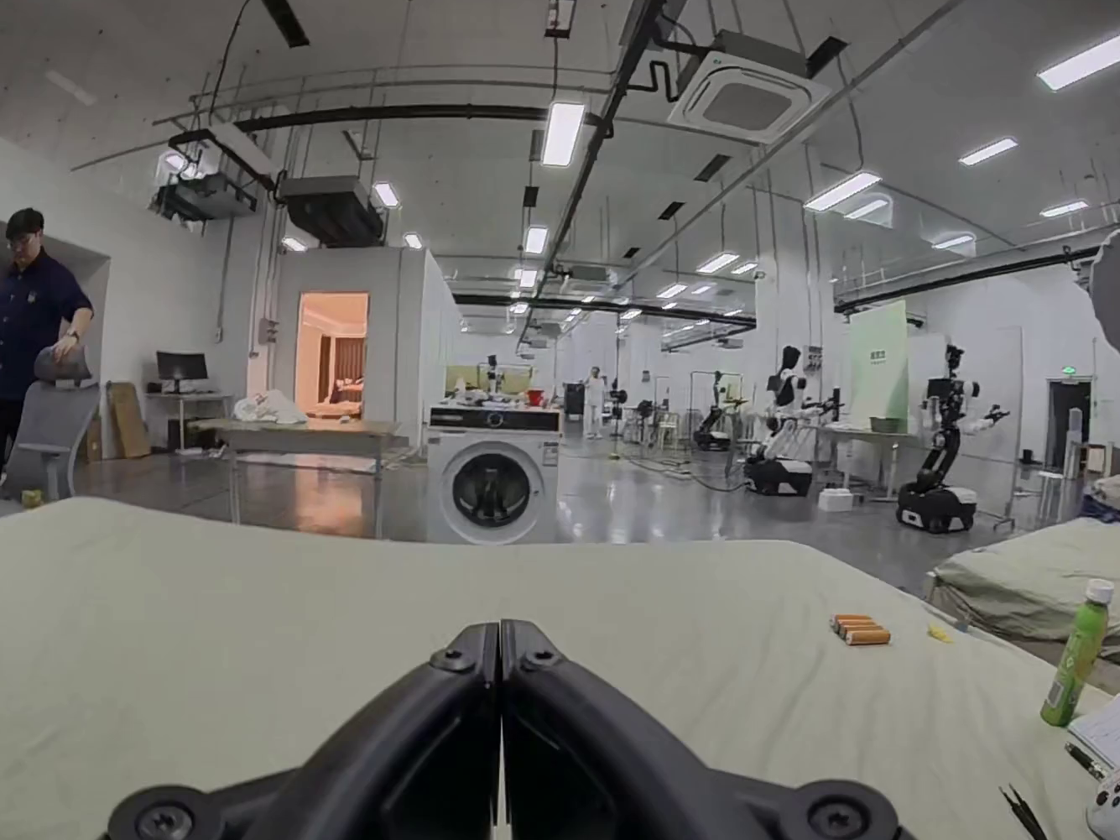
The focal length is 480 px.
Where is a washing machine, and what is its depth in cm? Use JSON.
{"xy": [490, 461], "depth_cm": 218.1}
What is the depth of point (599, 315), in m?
8.079
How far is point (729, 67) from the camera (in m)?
2.478
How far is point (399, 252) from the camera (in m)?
6.723
